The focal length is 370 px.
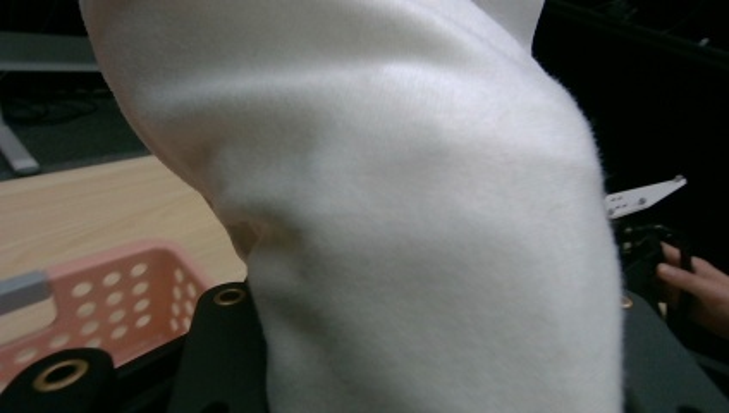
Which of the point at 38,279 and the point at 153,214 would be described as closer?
the point at 38,279

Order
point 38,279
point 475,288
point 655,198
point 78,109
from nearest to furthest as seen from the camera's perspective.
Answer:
point 475,288, point 38,279, point 655,198, point 78,109

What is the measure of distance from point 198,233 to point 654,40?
49.70 inches

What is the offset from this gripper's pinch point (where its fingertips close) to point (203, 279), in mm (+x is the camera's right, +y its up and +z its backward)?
(-108, -37, -113)

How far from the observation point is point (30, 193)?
356 mm

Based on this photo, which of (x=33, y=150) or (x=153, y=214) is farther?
(x=33, y=150)

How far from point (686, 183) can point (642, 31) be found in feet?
1.469

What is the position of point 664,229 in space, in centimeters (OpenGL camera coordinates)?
(33.6, -2.6, -41.4)

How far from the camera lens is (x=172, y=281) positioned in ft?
0.798

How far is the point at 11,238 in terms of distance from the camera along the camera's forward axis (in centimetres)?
31.0

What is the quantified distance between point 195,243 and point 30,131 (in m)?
1.842

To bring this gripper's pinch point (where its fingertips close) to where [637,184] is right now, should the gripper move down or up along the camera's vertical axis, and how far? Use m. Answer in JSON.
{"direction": "up", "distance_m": 0.074}

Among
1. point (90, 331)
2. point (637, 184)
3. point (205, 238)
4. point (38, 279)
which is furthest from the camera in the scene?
point (637, 184)

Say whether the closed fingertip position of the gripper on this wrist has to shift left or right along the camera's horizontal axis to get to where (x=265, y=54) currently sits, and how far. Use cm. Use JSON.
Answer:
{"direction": "left", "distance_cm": 2.5}

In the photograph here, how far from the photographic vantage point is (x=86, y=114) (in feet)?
6.108

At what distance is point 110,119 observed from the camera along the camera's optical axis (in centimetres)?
188.3

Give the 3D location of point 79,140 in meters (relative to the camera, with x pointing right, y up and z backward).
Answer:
(-1.283, 0.299, -1.667)

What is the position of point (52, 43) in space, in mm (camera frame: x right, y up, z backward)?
(-1317, 687, -1563)

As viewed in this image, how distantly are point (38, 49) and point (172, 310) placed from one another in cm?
192.0

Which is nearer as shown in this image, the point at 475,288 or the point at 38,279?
the point at 475,288

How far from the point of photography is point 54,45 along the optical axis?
1.568 m

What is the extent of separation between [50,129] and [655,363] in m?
2.211

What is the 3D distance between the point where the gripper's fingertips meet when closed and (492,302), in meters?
0.067

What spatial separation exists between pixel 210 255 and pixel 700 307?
527mm

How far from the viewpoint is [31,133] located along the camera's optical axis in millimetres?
1614

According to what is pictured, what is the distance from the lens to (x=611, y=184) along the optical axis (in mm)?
1183

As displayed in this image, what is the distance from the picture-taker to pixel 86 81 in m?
2.031
